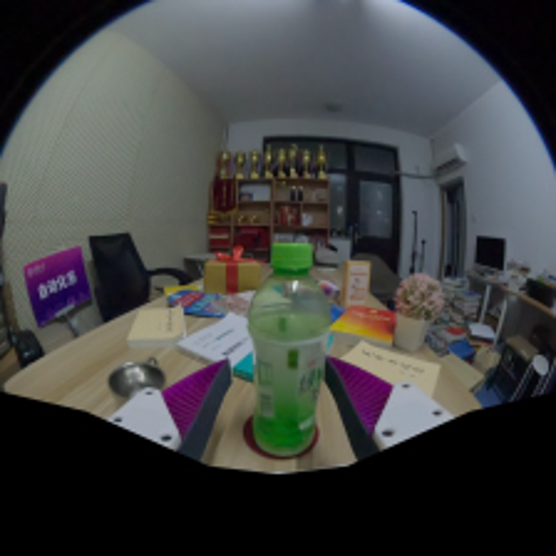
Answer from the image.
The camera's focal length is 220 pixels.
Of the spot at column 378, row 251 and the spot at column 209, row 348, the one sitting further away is the spot at column 378, row 251.
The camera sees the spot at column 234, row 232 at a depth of 324 centimetres.
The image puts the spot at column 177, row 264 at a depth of 253 centimetres.
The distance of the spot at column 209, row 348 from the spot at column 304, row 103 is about 342 centimetres.
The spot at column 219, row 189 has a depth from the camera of 307 centimetres.
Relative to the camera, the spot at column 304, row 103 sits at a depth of 241 centimetres.
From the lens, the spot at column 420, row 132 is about 248 centimetres away.
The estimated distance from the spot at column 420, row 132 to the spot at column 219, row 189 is 365 centimetres.
